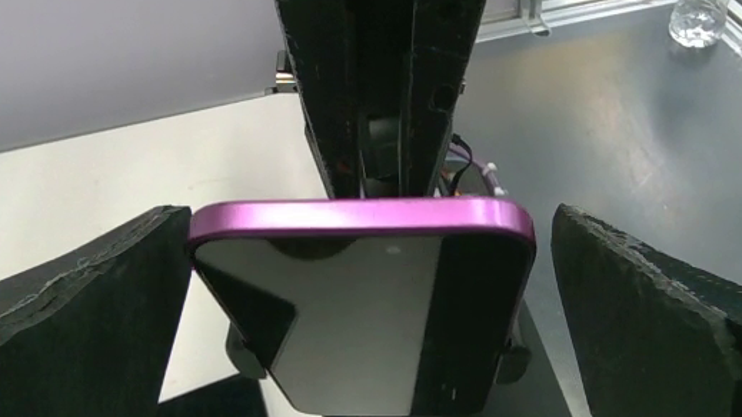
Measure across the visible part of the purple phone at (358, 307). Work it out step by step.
Actual span ≈ 7.1 cm
Endpoints: (224, 310), (517, 305)
Span in the image = √((517 − 224)² + (310 − 305)²) = 293 px
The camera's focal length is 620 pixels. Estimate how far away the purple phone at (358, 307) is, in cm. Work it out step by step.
Depth = focal length × actual span / span in the image = 620 × 7.1 / 293 = 15.0 cm
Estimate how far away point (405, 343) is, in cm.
16.6
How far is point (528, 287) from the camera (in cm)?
57.0
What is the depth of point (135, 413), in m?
0.116
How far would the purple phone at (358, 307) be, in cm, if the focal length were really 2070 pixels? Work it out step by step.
Depth = focal length × actual span / span in the image = 2070 × 7.1 / 293 = 50.2 cm
